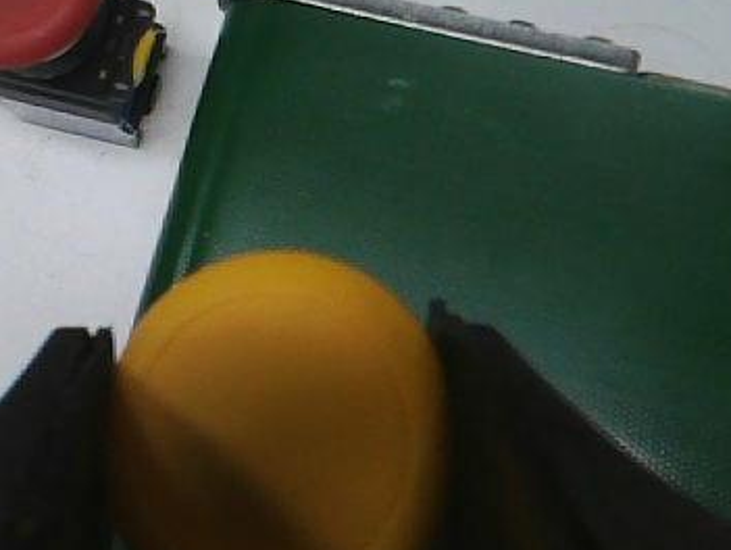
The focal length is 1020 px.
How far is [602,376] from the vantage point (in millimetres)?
185

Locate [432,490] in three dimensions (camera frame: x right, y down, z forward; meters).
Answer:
(0.007, 0.022, 0.112)

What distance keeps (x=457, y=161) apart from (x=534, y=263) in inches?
0.90

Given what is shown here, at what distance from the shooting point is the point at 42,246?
256 millimetres

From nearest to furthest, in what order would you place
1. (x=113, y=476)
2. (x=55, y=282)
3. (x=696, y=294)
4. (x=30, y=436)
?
(x=30, y=436) → (x=113, y=476) → (x=696, y=294) → (x=55, y=282)

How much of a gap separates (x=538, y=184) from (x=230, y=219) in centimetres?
5.7

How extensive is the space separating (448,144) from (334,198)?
23 mm

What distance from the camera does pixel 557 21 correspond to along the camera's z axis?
0.266 meters

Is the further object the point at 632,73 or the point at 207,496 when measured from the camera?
the point at 632,73

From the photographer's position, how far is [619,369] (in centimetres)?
18.5

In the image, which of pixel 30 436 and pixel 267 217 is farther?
pixel 267 217

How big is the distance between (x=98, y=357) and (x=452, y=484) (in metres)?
0.041

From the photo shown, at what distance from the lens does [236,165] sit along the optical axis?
0.189 metres

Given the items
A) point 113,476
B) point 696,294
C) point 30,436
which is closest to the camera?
point 30,436

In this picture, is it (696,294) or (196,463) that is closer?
(196,463)

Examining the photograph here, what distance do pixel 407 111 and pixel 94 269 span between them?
0.105 meters

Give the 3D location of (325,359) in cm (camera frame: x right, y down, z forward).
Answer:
(-0.4, 0.9, 11.2)

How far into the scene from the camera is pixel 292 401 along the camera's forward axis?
0.363ft

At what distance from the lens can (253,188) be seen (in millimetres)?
188

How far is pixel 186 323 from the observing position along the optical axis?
11.2 cm

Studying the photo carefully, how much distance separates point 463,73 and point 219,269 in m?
0.090

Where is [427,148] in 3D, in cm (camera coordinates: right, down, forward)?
(1.2, -2.3, 19.0)

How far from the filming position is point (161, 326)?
11.3 cm
